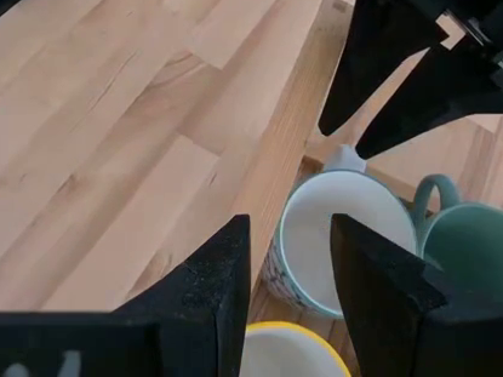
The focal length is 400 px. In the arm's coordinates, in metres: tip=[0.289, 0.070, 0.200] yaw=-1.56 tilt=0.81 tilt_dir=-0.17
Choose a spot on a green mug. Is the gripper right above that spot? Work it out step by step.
Green mug: pixel (474, 243)
Going straight down, the gripper lands at: (218, 301)
Gap right in the picture ~ 0.184 m
Gap up in the picture ~ 0.039 m
Picture right, in the arm's axes = (cos(yaw), sin(yaw)) = (cos(-1.56), sin(-1.56)) = (0.011, -1.000)
Picture up, in the arm's axes = (-sin(yaw), cos(yaw)) = (1.000, 0.011)
Move = gap right * picture right + gap up * picture up = 0.184 * (0.011, -1.000) + 0.039 * (1.000, 0.011) = (0.041, -0.184) m
Target = tip + move = (0.289, 0.070) + (0.041, -0.184) = (0.330, -0.114) m
Distance to move = sqrt(0.041**2 + (-0.184)**2) = 0.189 m
Lined up (within 0.02 m)? 0.189 >= 0.02, so no
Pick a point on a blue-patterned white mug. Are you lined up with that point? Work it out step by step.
Blue-patterned white mug: pixel (339, 190)
Going straight down, the gripper lands at: (218, 301)
Gap right in the picture ~ 0.060 m
Gap up in the picture ~ 0.054 m
Picture right, in the arm's axes = (cos(yaw), sin(yaw)) = (cos(-1.56), sin(-1.56)) = (0.011, -1.000)
Picture up, in the arm's axes = (-sin(yaw), cos(yaw)) = (1.000, 0.011)
Move = gap right * picture right + gap up * picture up = 0.060 * (0.011, -1.000) + 0.054 * (1.000, 0.011) = (0.055, -0.059) m
Target = tip + move = (0.289, 0.070) + (0.055, -0.059) = (0.344, 0.011) m
Distance to move = sqrt(0.055**2 + (-0.059)**2) = 0.081 m
Lined up (within 0.02 m)? 0.081 >= 0.02, so no
